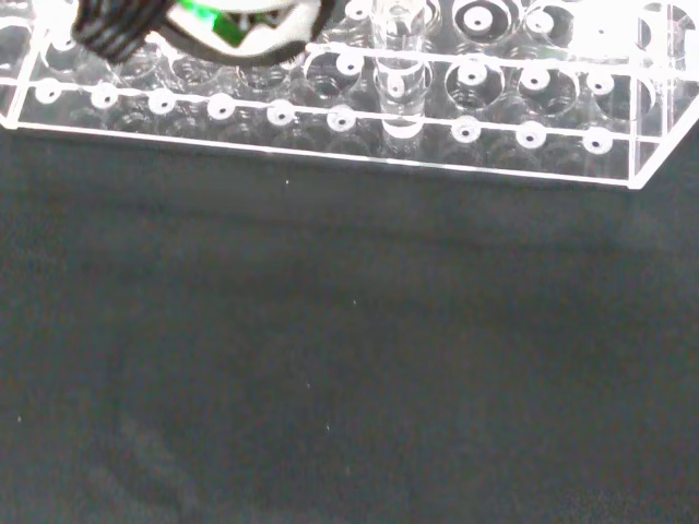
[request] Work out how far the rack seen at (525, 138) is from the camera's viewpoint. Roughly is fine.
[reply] Estimated at 251 mm.
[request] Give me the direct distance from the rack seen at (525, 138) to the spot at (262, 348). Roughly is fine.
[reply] Straight line: 125 mm.
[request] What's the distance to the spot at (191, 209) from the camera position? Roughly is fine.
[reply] The depth is 256 mm.
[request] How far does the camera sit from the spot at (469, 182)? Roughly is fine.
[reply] The spot at (469, 182) sits about 252 mm away.
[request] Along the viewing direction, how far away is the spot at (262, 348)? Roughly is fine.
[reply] About 237 mm.
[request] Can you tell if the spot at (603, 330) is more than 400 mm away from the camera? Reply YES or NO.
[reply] NO
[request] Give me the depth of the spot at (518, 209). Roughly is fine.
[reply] 247 mm from the camera.
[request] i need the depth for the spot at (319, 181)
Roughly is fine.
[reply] Roughly 256 mm from the viewpoint.
